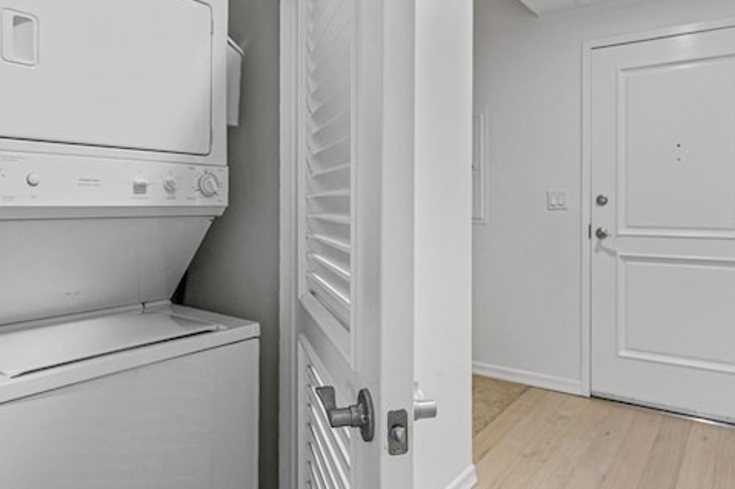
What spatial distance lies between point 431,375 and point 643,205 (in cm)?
171

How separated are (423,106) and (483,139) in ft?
5.38

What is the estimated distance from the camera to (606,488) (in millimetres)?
2270

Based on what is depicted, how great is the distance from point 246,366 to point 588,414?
2.26 metres

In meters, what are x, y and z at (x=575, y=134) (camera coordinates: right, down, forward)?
(1.20, -0.64, 3.18)

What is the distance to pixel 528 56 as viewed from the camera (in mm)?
3294

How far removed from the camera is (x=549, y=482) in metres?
2.32

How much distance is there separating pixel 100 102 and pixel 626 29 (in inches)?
111

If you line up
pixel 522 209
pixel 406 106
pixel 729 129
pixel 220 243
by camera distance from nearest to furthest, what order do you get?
pixel 406 106 → pixel 220 243 → pixel 729 129 → pixel 522 209

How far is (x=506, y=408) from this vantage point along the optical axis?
3106 millimetres

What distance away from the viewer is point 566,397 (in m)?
3.26

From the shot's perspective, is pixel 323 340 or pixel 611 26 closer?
pixel 323 340

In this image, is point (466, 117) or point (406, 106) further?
point (466, 117)

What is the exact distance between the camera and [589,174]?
3160mm

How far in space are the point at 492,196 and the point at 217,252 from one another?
2.25 metres

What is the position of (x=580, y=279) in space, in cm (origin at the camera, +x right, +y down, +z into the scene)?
(123, 20, 325)

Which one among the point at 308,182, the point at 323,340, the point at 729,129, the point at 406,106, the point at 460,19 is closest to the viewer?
the point at 406,106

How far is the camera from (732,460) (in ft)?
8.19

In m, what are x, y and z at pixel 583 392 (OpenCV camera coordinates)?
(1.24, 0.85, 3.27)

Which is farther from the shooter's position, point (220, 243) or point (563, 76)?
point (563, 76)

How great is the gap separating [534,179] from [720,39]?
116cm

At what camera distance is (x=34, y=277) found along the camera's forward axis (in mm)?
1250

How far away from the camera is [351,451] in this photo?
842 millimetres
